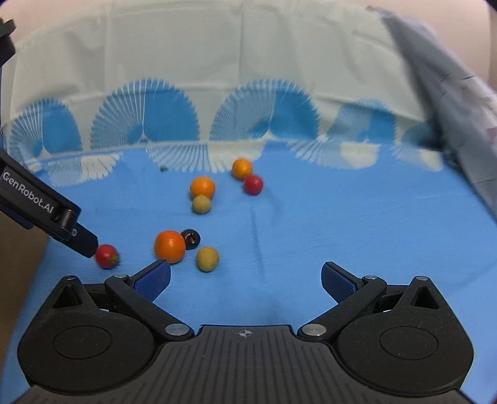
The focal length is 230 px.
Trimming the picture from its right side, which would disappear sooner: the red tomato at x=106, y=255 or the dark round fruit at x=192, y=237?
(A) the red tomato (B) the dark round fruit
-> (B) the dark round fruit
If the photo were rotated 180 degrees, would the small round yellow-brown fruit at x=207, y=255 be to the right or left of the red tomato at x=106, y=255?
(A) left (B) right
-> (A) left
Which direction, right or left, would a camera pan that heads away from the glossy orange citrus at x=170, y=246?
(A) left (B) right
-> (B) right
